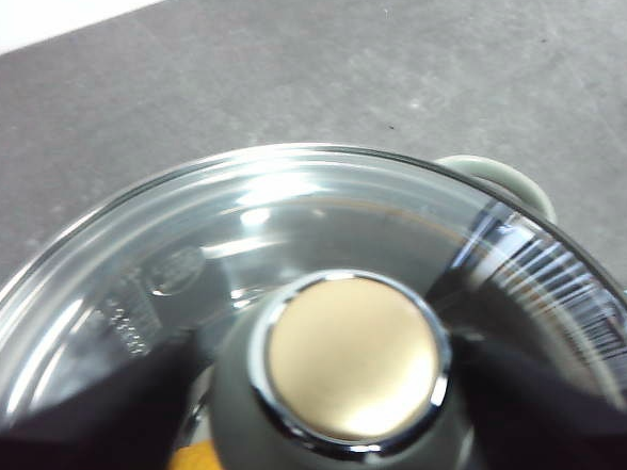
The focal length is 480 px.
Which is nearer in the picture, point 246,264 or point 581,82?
point 246,264

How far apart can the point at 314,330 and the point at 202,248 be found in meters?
0.10

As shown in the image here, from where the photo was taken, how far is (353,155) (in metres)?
0.22

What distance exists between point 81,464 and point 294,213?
0.14 meters

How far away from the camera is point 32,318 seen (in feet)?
0.56

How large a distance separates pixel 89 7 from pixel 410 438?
0.53 metres

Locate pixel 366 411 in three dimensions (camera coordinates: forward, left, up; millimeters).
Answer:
(103, -11, -38)

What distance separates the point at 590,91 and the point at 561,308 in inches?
14.32

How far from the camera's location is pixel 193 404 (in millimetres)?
142

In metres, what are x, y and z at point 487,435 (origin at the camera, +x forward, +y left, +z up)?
(0.108, -0.039, -0.045)

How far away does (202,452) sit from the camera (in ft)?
0.65

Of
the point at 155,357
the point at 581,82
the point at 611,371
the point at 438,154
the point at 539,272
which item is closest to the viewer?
the point at 155,357

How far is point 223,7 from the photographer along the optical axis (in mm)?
522

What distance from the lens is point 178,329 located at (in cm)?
19.3

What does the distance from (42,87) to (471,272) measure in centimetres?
41.2

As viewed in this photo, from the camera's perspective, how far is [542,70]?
481 mm

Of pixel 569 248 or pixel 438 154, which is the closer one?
pixel 569 248

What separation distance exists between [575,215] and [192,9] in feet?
1.39

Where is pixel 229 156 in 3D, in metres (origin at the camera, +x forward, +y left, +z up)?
(0.214, 0.037, 0.035)

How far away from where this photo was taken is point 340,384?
0.11m

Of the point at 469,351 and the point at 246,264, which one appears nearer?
the point at 469,351

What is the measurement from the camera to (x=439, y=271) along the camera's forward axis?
216 millimetres

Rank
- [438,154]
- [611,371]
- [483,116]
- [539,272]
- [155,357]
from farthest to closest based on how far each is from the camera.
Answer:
[483,116], [438,154], [539,272], [611,371], [155,357]
